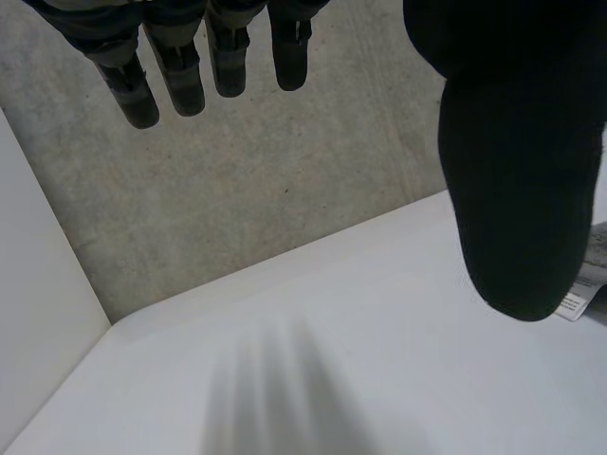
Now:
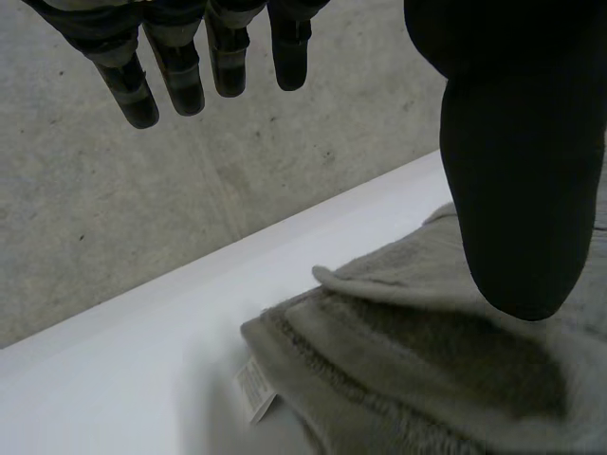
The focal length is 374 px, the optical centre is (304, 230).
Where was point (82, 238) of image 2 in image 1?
[286, 191]
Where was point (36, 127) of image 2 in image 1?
[261, 96]
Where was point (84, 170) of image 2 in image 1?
[293, 133]
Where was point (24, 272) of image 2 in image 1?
[244, 216]
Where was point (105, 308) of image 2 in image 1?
[304, 251]
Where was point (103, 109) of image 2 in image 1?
[311, 80]
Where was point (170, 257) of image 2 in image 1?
[353, 213]
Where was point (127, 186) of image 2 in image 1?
[324, 148]
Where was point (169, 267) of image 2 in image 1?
[351, 222]
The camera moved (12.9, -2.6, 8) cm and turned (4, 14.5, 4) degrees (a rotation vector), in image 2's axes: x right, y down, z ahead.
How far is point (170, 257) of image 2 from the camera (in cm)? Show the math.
Match in image 1: (353, 213)
Lens distortion: small
With the camera's turn undone = (353, 213) rotated by (-4, -14.5, -4) degrees = (257, 239)
Shift in x = 257 - 170 = 87 px
Pixels from centre = 257 - 304 = -47 px
Depth = (focal length * move right - pixels from centre * move ahead) / shift = (374 * 12.9 - (-47) * 8) / 87 = (4824.6 - (-376)) / 87 = 5200.6 / 87 = 59.8 cm
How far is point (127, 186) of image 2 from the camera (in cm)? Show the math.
Match in image 1: (324, 148)
Lens distortion: small
With the camera's turn undone = (324, 148) rotated by (-4, -14.5, -4) degrees = (224, 176)
Shift in x = 224 - 127 = 97 px
Pixels from centre = 224 - 304 = -80 px
Depth = (focal length * move right - pixels from centre * move ahead) / shift = (374 * 12.9 - (-80) * 8) / 97 = (4824.6 - (-640)) / 97 = 5464.6 / 97 = 56.3 cm
